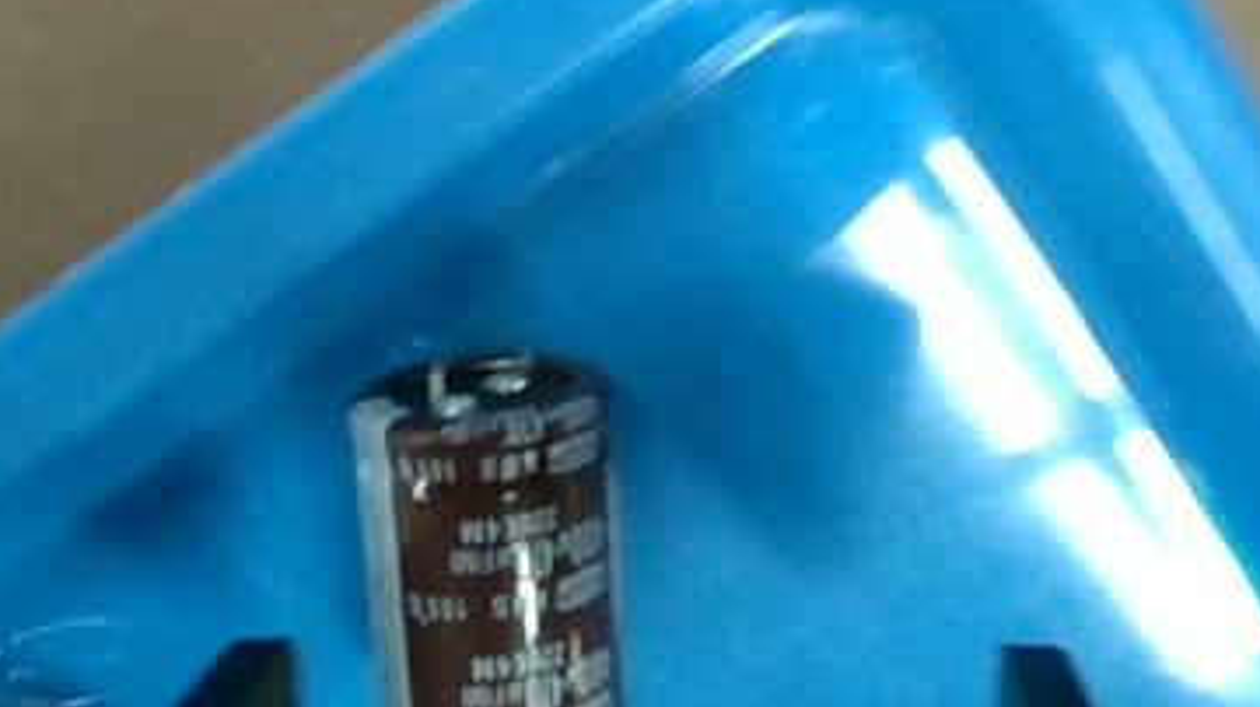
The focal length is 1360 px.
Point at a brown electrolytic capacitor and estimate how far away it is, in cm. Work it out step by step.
Position in the image: (495, 575)
Endpoints: (371, 585), (615, 572)
Size in the image = √((615 - 371)² + (585 - 572)²) = 244 px
Actual size ≈ 2.7 cm
Distance = focal length · actual size / size in the image = 1360 · 2.7 / 244 = 15.0 cm
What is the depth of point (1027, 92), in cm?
15.4
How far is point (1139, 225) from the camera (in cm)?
15.3
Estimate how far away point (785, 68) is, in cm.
16.6
